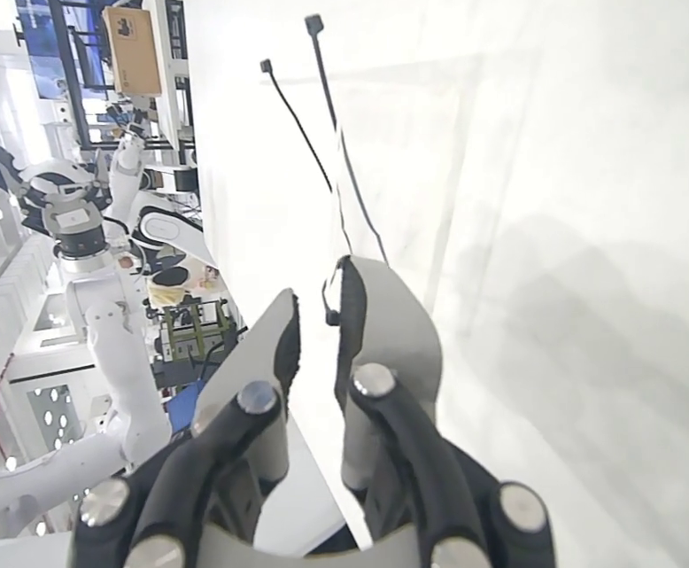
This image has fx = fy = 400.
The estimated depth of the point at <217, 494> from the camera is 0.07 metres.
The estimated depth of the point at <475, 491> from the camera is 0.07 metres.
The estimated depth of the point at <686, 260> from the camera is 0.07 metres.
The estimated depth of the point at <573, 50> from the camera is 0.09 metres.
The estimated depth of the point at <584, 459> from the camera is 0.10 metres.
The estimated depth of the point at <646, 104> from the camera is 0.08 metres.
